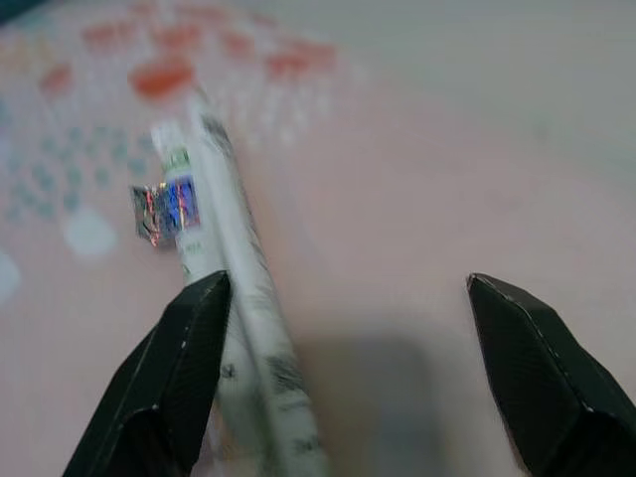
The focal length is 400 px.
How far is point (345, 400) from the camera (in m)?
0.098
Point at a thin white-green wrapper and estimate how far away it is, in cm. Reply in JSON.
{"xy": [288, 406], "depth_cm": 8.7}
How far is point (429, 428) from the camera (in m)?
0.093
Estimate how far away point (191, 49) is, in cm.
21.7
